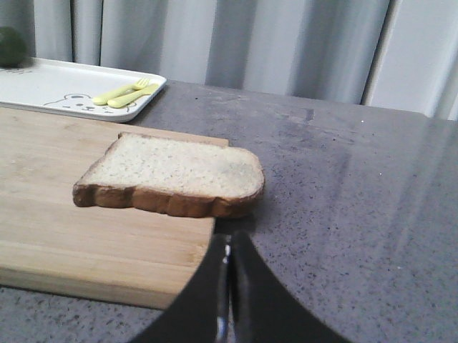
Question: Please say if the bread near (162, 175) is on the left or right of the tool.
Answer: Left.

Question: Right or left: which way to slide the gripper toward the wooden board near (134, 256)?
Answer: Left.

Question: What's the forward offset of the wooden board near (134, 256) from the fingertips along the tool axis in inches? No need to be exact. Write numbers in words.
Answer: Three inches.

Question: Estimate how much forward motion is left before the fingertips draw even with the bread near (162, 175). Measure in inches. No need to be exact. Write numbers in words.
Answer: Six inches.

